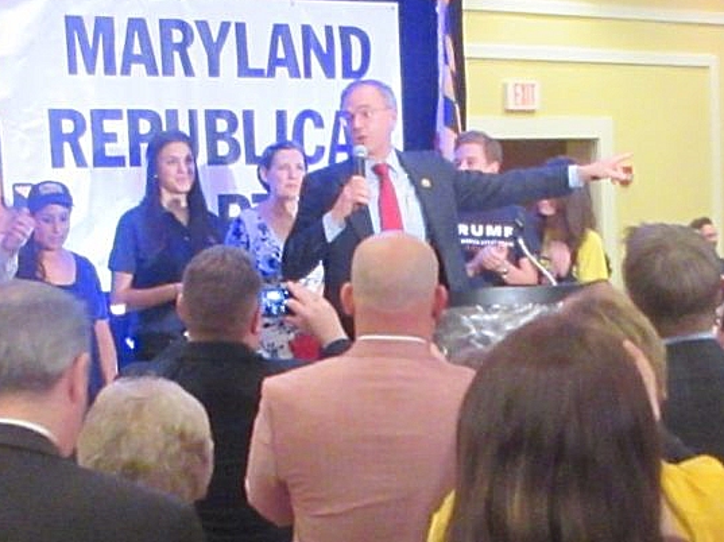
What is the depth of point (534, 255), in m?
5.36
